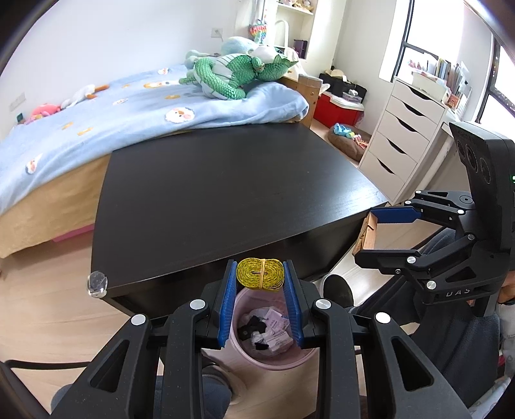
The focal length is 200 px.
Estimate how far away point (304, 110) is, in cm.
56.5
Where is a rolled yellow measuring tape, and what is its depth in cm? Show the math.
Location: (260, 273)
Edges: (259, 289), (261, 258)
Apparent span = √((261 − 259)² + (289 − 258)²) = 31 px
Actual span ≈ 1.9 cm
Distance from the camera = focal length × actual span ÷ apparent span = 200 × 1.9 ÷ 31 = 12.3 cm
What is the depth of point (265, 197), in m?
0.343
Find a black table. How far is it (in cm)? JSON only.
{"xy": [225, 200], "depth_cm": 32.6}
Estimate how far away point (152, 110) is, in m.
0.479
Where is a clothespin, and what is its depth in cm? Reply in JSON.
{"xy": [367, 237], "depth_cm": 15.6}
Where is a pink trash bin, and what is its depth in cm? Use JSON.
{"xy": [274, 358], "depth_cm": 44.0}
